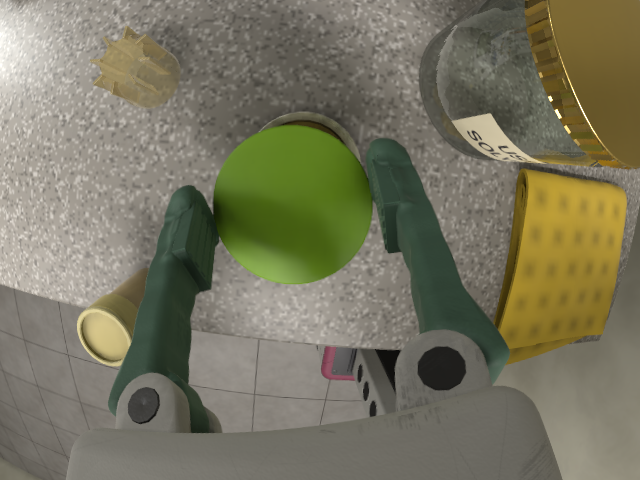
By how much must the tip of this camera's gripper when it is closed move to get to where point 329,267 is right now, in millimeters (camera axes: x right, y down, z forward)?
(18, 32, 6)

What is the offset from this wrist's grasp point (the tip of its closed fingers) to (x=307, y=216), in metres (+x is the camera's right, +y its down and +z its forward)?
(0.008, 0.010, 0.001)

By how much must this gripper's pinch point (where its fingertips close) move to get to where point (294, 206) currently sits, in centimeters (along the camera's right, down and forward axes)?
(0.3, 0.6, 0.0)

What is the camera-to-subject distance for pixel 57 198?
0.182 metres

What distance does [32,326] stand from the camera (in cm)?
107.0

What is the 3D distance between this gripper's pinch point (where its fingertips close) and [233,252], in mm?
35

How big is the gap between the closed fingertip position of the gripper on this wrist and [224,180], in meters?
0.027

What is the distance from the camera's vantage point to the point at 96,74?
0.166 m

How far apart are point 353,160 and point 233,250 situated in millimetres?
64

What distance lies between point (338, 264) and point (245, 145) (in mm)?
64

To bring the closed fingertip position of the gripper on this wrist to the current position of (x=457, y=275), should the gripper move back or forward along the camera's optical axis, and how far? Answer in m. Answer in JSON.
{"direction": "back", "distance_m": 0.061}

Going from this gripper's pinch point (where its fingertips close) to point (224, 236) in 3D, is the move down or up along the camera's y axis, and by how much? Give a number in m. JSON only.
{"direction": "down", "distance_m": 0.018}

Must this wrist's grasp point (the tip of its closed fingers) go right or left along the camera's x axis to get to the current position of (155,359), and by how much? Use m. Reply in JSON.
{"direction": "left", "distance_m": 0.029}

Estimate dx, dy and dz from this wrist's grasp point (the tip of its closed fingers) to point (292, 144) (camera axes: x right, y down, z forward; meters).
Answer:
(0.002, -0.019, -0.006)

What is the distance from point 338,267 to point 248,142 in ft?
0.213

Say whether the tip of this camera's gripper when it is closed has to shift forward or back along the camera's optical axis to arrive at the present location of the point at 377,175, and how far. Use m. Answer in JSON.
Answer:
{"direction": "back", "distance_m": 0.024}

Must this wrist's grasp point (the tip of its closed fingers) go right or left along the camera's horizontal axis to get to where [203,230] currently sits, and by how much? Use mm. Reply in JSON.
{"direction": "left", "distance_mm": 32}

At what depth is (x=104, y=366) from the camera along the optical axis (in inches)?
45.13

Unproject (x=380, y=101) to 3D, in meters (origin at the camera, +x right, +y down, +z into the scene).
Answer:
(0.038, -0.087, 0.191)

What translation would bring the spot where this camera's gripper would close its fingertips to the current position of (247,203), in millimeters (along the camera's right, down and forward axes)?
(-17, 4, 0)
